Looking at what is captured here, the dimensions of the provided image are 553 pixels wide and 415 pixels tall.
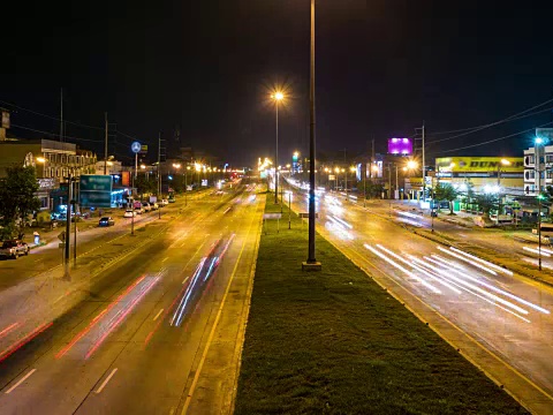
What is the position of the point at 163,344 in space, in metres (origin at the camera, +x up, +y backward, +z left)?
(-4.96, -18.57, 4.13)

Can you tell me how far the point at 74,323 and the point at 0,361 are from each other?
4699 millimetres

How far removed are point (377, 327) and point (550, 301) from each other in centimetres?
1301

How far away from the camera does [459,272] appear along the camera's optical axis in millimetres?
35278

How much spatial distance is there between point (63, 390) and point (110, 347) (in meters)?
4.00

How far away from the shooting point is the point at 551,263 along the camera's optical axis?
40611mm

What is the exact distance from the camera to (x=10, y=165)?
71470 millimetres

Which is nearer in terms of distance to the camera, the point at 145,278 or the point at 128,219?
the point at 145,278

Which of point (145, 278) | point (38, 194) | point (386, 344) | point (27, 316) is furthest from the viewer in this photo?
point (38, 194)

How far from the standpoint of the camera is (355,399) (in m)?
12.5

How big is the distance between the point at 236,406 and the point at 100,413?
137 inches

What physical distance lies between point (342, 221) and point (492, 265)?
109ft

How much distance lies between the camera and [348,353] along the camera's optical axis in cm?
1612

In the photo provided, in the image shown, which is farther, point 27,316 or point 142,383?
point 27,316

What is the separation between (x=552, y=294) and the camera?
2906 centimetres

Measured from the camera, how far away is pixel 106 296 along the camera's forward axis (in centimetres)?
2647

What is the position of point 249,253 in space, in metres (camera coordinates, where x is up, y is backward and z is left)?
(-3.79, -42.76, 2.26)

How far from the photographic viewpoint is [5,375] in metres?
15.3

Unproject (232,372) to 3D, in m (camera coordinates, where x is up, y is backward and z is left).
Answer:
(-4.99, -15.50, 1.34)

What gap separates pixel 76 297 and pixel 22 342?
763 cm

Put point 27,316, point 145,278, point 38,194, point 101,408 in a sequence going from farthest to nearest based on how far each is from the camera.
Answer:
point 38,194, point 145,278, point 27,316, point 101,408

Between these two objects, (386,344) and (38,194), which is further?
(38,194)

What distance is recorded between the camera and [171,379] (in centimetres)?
1514
